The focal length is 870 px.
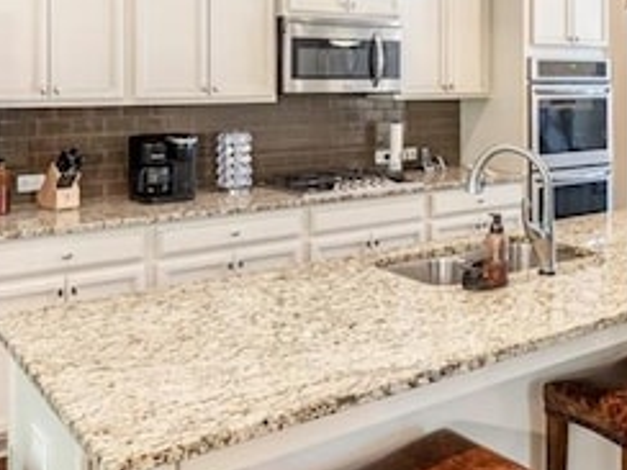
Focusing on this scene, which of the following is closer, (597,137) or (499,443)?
(499,443)

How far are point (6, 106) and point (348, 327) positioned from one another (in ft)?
7.59

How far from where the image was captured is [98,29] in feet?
12.7

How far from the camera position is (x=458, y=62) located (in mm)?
4929

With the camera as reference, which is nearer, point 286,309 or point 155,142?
point 286,309

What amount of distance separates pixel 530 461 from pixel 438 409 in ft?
1.46

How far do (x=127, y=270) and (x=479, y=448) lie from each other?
206 centimetres

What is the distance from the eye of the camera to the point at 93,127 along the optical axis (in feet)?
13.7

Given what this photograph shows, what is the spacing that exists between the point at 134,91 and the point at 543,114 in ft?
7.56

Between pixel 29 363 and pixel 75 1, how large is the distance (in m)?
2.36

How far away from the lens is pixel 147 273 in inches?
146

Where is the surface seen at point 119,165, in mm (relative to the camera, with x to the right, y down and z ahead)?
(-901, -340, 4266)

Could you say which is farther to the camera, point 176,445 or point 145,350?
point 145,350

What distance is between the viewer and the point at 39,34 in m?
3.72

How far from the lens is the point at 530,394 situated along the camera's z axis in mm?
2366

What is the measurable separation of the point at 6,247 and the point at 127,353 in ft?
5.63

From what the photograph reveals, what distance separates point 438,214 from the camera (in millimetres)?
4503

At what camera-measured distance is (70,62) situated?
3.82 meters

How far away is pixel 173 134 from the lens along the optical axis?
4.30 m

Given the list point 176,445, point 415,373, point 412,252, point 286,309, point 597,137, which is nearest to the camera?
point 176,445

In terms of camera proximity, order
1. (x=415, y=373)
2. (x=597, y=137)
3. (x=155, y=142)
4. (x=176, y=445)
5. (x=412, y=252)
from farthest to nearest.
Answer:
1. (x=597, y=137)
2. (x=155, y=142)
3. (x=412, y=252)
4. (x=415, y=373)
5. (x=176, y=445)

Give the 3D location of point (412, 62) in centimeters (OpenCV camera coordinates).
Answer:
(56, -97, 476)

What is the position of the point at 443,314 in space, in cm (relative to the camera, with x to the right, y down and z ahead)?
(32, 19, 207)
